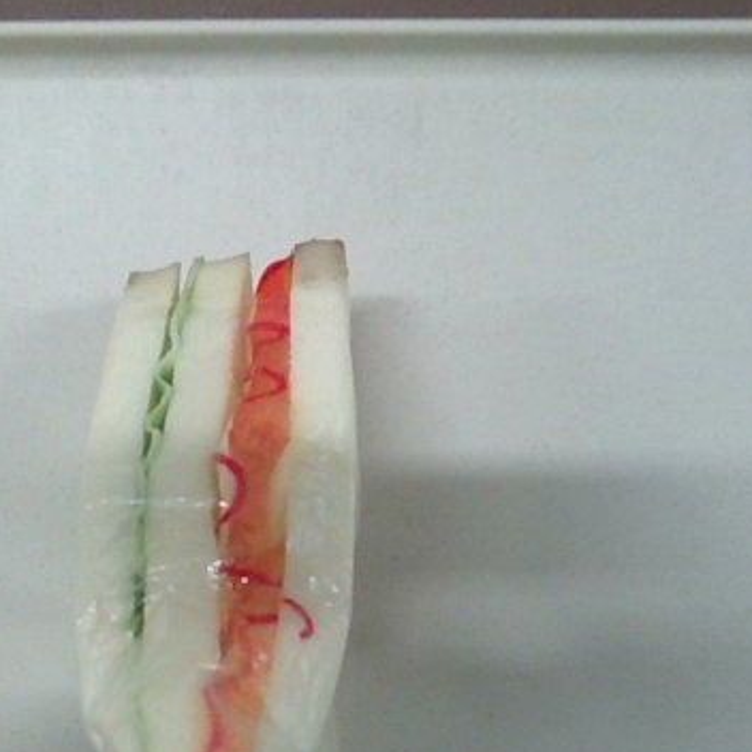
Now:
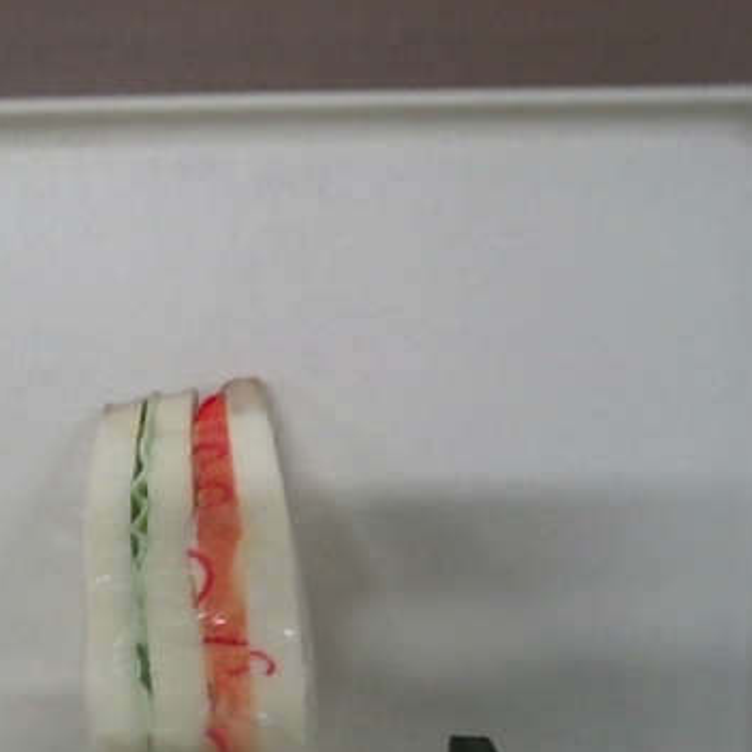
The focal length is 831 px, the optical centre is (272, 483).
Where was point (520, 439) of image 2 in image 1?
[617, 401]
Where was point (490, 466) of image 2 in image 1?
[583, 430]
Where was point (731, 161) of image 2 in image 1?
out of view
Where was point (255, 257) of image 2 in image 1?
[342, 199]
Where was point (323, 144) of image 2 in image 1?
[420, 77]
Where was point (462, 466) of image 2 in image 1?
[554, 430]
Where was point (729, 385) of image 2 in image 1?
out of view
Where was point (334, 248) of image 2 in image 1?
[427, 192]
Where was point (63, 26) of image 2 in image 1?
out of view
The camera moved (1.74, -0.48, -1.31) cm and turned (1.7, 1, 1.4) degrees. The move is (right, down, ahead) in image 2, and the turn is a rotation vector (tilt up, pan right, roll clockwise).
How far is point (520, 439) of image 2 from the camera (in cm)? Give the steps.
In image 1: (617, 401)
Lens distortion: small
Corrected for the turn = (617, 401) rotated by (-1.7, -1, -1.4) degrees = (597, 418)
Disparity in x = 597 - 520 = 77 px
Pixels from centre = 597 - 272 = 325 px
Depth = (focal length * move right - pixels from centre * move ahead) / disparity = (831 * 1.74 - 325 * (-1.31)) / 77 = (1445.94 - (-425.75)) / 77 = 1871.69 / 77 = 24.3 cm
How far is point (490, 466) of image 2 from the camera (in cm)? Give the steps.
In image 1: (583, 430)
Lens distortion: small
Corrected for the turn = (583, 430) rotated by (-1.7, -1, -1.4) degrees = (565, 448)
Disparity in x = 565 - 490 = 75 px
Pixels from centre = 565 - 272 = 293 px
Depth = (focal length * move right - pixels from centre * move ahead) / disparity = (831 * 1.74 - 293 * (-1.31)) / 75 = (1445.94 - (-383.83)) / 75 = 1829.77 / 75 = 24.4 cm
